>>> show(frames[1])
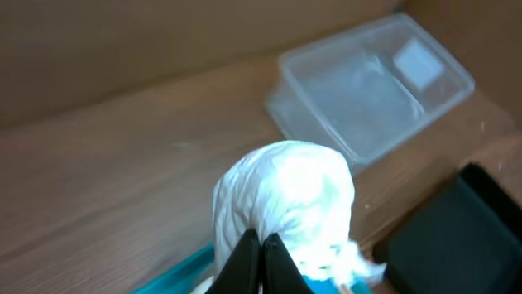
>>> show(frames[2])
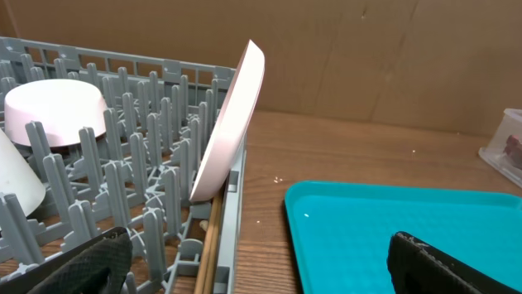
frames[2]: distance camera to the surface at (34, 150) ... 27 centimetres
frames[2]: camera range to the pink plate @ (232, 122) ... 23 centimetres
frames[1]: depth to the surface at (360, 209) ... 42 centimetres
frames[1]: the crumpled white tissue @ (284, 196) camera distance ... 9 centimetres
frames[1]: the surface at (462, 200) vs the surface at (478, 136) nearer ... The surface at (462, 200)
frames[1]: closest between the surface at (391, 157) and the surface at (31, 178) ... The surface at (31, 178)
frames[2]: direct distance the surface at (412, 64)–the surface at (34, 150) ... 66 centimetres
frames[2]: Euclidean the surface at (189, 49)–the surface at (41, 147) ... 35 centimetres
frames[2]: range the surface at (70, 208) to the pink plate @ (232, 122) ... 13 centimetres
